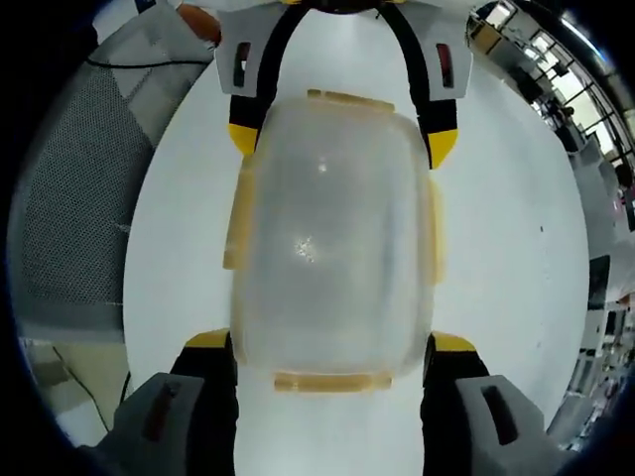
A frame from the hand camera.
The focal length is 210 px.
In the real scene, the spot at pixel x=181, y=114 and the spot at pixel x=473, y=161 are separated by 15 inches, point to point.
Between the spot at pixel x=246, y=414 and the spot at pixel x=473, y=161, the lens is nearest to the spot at pixel x=246, y=414.
Of the pair the spot at pixel x=181, y=114 and the spot at pixel x=382, y=82, the one farther out is the spot at pixel x=382, y=82.
Looking at the spot at pixel x=441, y=153 and the spot at pixel x=153, y=232, the camera sits closer to the spot at pixel x=441, y=153.
From the lens, the spot at pixel x=188, y=202 is about 7 inches away.
